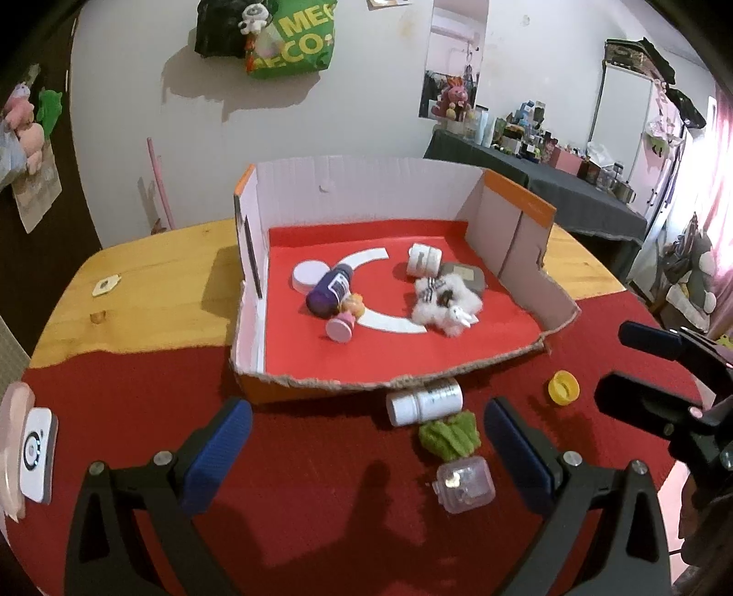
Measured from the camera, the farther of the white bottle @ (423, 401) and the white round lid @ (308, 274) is the white round lid.
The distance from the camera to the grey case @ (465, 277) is 270 millimeters.
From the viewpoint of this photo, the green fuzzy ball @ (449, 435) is 154 millimeters away.
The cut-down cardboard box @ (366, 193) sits 299 millimeters from the camera.
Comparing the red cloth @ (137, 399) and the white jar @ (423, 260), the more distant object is the white jar.
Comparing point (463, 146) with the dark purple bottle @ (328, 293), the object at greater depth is point (463, 146).
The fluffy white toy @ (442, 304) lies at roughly 242 millimeters from the camera.
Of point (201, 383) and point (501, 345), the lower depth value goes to point (201, 383).
